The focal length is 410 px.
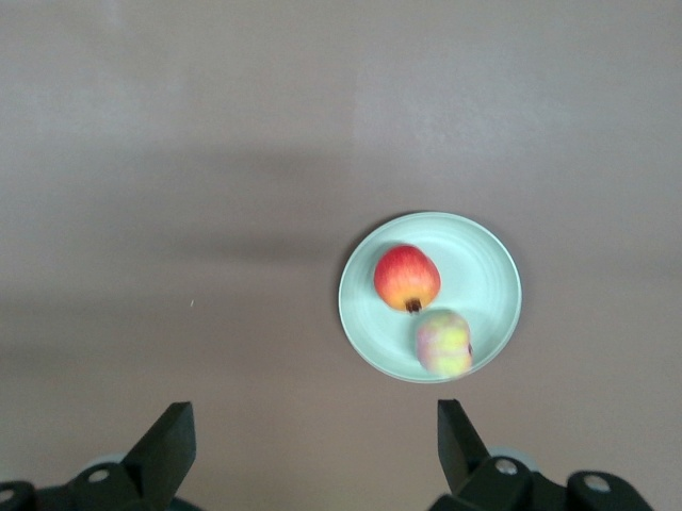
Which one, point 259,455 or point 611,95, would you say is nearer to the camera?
point 611,95

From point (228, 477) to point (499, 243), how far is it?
53.2 centimetres

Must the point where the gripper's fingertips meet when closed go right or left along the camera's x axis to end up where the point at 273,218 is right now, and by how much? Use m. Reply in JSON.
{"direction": "left", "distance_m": 0.078}

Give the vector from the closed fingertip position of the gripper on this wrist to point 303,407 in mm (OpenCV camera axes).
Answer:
(-47, 156, 428)

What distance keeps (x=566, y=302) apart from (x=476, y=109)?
26.7 cm

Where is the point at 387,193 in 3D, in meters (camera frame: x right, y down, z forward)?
(0.053, -0.078, 0.501)

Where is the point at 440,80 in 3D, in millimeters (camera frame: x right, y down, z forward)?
(109, -199, 461)

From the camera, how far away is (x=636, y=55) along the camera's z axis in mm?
440

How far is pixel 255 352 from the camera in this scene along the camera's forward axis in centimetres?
57.4

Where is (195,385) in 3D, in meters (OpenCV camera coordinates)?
(-0.215, 0.187, 0.596)

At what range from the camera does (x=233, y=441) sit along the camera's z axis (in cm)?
61.7

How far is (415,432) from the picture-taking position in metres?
0.589

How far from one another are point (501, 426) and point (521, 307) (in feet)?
0.593

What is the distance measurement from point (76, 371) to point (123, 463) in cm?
60.4

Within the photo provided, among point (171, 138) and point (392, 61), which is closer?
point (392, 61)

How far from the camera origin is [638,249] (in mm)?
494

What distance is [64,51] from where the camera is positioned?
0.485 m

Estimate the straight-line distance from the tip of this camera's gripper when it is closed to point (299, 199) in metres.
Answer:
0.374

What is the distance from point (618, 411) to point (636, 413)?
23 millimetres

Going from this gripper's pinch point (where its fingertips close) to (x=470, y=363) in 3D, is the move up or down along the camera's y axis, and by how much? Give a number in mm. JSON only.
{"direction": "down", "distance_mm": 65}

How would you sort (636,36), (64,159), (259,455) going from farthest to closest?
(259,455) > (64,159) > (636,36)

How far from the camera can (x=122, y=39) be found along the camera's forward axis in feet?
1.562

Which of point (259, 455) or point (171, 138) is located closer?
point (171, 138)

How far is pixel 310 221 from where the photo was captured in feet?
1.698

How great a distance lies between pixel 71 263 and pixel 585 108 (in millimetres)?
673

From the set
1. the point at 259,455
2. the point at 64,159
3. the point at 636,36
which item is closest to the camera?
the point at 636,36

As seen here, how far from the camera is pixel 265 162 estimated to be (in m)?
0.502
